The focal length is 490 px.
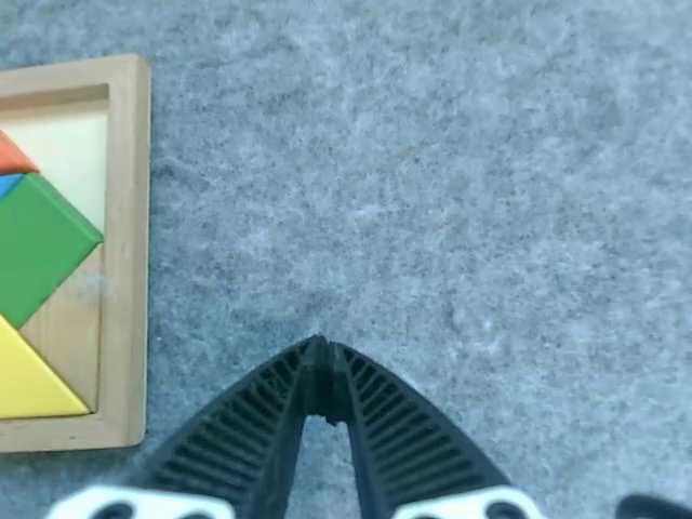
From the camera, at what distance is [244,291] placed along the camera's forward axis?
146mm

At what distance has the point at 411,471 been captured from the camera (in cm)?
8.4

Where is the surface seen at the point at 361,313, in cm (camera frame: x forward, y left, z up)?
(14.1, -0.1, -1.5)

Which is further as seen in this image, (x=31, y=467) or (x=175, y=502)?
(x=31, y=467)

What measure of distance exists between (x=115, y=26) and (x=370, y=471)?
0.553 ft

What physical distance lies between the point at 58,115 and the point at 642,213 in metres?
0.18

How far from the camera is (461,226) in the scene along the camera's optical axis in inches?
5.63

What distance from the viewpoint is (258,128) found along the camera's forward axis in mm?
155

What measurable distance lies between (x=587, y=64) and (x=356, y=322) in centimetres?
10.4

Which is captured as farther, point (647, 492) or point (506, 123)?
point (506, 123)

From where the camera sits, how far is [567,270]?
0.14m

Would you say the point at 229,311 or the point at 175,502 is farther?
the point at 229,311

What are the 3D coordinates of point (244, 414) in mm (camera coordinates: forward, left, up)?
(97, 23, -31)

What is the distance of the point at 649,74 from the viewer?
0.14 m

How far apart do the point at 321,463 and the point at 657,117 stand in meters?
0.14

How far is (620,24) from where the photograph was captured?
14.9 centimetres

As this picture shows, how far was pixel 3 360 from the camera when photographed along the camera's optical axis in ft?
0.46
